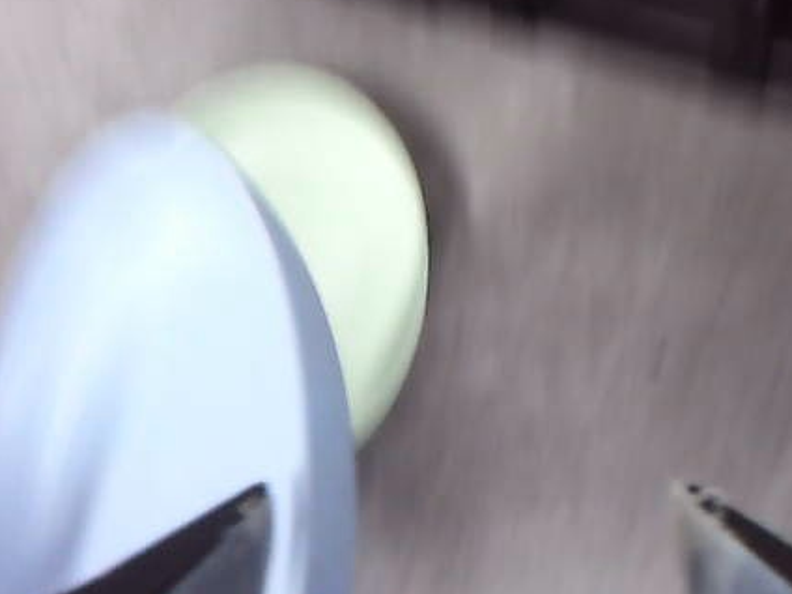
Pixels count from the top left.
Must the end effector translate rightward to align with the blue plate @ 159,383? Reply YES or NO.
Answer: NO
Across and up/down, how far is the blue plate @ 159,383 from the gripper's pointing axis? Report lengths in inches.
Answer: left: 3.6, then down: 0.9
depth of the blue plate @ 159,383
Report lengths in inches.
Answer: 9.2
